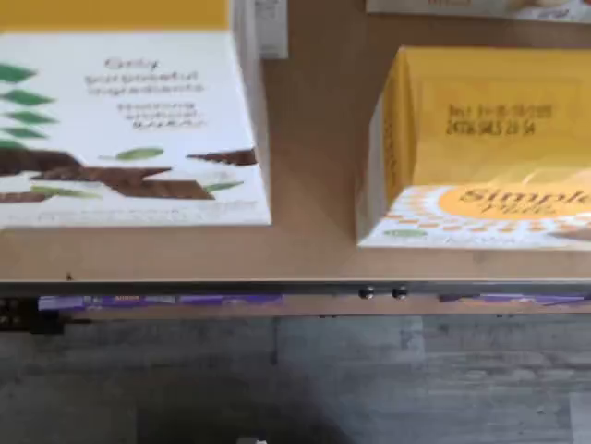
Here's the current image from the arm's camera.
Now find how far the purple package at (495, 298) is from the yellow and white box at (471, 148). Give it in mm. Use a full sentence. The yellow and white box at (471, 148) and the purple package at (495, 298) sit about 666 mm from each other.
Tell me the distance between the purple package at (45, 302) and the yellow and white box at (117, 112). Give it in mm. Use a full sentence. distance from the purple package at (45, 302) to the yellow and white box at (117, 112) is roughly 667 mm
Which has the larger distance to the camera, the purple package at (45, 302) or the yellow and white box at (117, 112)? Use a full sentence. Of the purple package at (45, 302) and the yellow and white box at (117, 112), the more distant from the viewpoint is the purple package.
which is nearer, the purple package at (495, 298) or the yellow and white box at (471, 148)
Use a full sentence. Of the purple package at (495, 298) and the yellow and white box at (471, 148), nearest the camera position is the yellow and white box.
